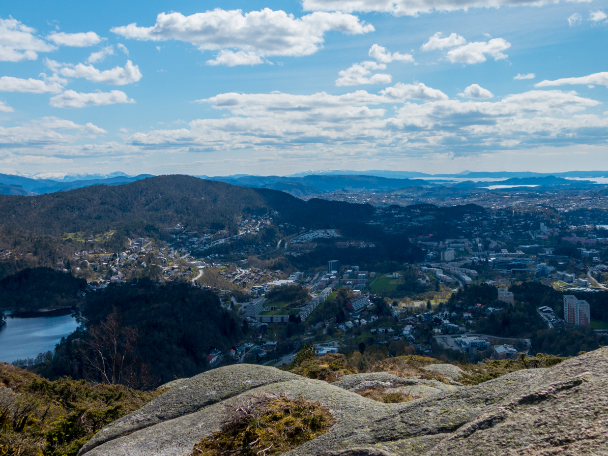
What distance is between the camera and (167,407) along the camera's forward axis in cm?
1149

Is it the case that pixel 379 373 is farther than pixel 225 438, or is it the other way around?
pixel 379 373

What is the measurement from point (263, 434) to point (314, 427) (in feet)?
2.58

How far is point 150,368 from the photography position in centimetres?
7501

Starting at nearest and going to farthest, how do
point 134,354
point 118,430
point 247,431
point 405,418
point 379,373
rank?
1. point 405,418
2. point 247,431
3. point 118,430
4. point 379,373
5. point 134,354

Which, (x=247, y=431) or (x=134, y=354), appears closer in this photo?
(x=247, y=431)

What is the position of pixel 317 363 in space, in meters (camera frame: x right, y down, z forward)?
(0.65, 5.44, 22.00)

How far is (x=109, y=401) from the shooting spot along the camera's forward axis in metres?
23.0

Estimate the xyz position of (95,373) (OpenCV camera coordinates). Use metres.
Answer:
(-23.15, 16.07, 62.41)

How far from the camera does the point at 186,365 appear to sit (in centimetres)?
8220

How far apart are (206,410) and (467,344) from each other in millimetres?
75448

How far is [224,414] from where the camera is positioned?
34.0 feet

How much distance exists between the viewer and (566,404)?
489 centimetres

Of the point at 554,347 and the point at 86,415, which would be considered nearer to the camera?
the point at 86,415

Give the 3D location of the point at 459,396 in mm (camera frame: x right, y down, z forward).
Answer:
(2174, 2298, 7344)

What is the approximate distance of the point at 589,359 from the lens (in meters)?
5.98

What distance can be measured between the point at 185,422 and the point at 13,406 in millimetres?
14507

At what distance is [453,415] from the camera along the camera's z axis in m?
6.81

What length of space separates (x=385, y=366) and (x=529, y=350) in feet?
208

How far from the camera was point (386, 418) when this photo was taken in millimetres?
7369

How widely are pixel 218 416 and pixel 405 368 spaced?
36.0 ft

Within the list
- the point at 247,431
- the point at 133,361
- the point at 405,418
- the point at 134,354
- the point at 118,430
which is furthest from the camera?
the point at 134,354

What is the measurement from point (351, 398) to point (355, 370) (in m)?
13.0
